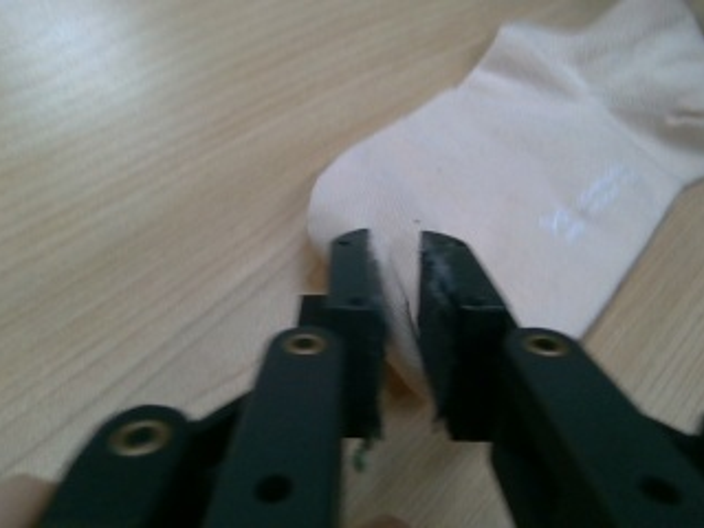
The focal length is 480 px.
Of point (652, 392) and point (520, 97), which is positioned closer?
point (652, 392)

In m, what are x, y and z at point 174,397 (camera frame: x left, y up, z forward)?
(0.040, -0.030, 0.107)

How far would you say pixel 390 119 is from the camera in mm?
163

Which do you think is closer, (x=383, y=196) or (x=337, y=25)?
(x=383, y=196)

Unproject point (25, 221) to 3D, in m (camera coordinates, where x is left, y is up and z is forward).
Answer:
(0.086, 0.011, 0.124)

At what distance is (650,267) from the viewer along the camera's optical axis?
0.484ft

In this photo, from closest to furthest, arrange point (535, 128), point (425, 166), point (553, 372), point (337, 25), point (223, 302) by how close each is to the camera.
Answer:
point (553, 372) < point (223, 302) < point (425, 166) < point (535, 128) < point (337, 25)

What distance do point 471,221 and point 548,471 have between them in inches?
3.27

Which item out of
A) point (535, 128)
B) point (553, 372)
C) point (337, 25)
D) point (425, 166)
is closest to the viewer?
point (553, 372)

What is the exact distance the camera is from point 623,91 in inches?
6.94

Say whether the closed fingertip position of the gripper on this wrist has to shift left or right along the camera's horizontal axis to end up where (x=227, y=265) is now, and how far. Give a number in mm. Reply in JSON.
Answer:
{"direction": "left", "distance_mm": 42}

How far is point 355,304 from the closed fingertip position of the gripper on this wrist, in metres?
0.034

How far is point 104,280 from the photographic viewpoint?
0.119 m

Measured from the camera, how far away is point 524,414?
6.3 centimetres

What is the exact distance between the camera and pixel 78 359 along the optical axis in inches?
4.26

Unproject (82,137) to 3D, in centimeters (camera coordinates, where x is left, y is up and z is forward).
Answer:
(8.0, 3.7, 14.0)

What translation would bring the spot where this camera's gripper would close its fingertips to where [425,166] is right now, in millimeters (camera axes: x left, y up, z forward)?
(-13, 31, 32)

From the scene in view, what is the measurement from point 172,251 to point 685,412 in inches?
5.57

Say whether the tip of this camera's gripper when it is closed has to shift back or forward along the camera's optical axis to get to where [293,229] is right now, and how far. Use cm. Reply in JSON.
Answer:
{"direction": "forward", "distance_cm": 2.3}

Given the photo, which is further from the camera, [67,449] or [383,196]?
[383,196]

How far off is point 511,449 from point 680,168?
0.491ft

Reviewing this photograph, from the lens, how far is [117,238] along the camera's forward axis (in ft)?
0.410

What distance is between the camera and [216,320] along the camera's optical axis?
118 millimetres

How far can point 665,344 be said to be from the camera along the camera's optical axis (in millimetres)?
135

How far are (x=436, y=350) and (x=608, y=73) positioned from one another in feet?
0.498

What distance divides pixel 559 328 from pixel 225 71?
13.3 cm

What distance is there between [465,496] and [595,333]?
0.055m
